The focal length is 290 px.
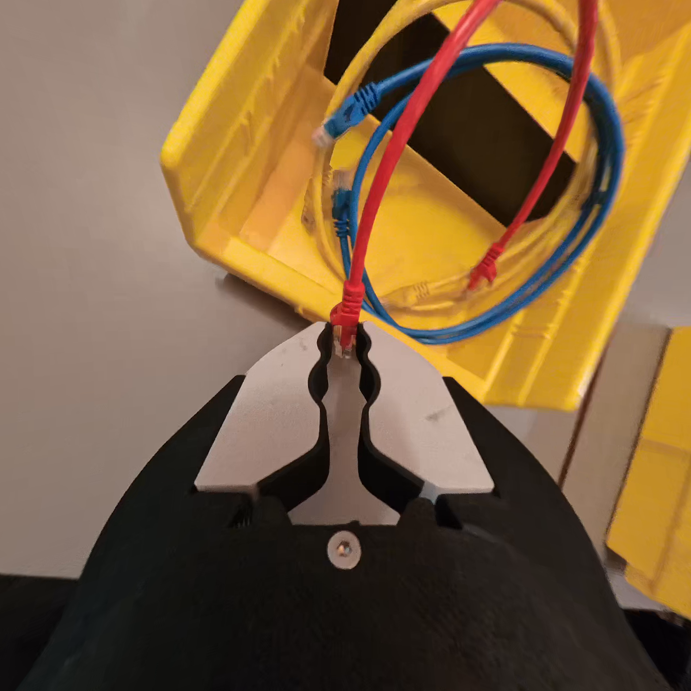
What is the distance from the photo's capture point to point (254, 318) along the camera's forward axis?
20.4cm

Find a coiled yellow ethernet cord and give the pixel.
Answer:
(429,296)

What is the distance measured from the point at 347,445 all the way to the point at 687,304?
1.428 feet

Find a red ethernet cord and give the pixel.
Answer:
(393, 153)

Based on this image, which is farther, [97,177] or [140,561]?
[97,177]

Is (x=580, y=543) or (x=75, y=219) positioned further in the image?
(x=75, y=219)

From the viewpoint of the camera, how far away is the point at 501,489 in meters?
0.063

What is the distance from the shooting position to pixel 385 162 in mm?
91

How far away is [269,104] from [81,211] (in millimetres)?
128

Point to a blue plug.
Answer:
[348,114]

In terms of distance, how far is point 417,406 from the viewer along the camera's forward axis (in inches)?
3.31

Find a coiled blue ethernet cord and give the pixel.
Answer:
[600, 120]

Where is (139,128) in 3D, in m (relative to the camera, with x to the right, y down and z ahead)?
(-0.124, -0.131, 0.177)

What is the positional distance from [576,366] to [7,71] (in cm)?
34.5

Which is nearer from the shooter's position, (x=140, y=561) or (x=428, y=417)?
(x=140, y=561)

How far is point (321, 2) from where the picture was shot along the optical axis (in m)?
0.138

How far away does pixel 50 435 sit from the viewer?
0.575 feet

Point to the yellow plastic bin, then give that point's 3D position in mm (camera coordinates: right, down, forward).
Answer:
(228,154), at (-50, -82, 126)

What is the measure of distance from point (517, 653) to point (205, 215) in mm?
166

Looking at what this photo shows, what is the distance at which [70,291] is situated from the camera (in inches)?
6.81

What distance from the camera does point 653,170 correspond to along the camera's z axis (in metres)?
0.173

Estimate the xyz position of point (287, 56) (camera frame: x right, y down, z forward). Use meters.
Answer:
(-0.026, -0.131, 0.133)
